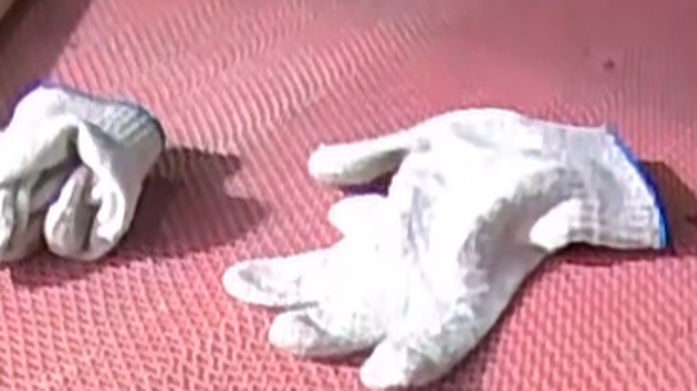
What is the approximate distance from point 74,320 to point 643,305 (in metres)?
0.216

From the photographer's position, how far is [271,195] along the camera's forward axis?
558 mm

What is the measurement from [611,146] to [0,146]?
0.246 m

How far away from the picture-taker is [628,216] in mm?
519

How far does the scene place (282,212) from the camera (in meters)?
0.549

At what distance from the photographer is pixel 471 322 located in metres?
0.485

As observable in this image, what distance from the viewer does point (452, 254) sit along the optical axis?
0.500 m

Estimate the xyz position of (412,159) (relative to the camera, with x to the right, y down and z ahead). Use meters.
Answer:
(0.026, -0.015, 0.534)

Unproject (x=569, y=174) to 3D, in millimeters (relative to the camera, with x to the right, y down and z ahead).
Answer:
(85, -8, 512)

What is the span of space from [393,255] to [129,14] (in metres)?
0.251

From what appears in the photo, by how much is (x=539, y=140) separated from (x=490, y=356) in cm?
9.9

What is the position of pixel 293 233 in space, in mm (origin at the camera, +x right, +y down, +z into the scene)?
(-22, 15, 537)

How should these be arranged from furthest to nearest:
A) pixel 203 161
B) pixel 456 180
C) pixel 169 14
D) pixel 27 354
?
1. pixel 169 14
2. pixel 203 161
3. pixel 456 180
4. pixel 27 354

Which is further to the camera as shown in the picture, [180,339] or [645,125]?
[645,125]

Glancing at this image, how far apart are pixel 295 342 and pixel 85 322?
83 mm

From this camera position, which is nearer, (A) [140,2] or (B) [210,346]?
(B) [210,346]

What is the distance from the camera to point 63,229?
0.502 meters

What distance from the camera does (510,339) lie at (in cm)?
48.9

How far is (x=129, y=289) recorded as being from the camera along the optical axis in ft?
1.660

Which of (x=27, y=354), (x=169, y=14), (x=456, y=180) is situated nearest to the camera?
(x=27, y=354)

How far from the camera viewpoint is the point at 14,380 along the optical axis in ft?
1.533

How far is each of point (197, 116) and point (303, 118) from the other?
4.9 cm
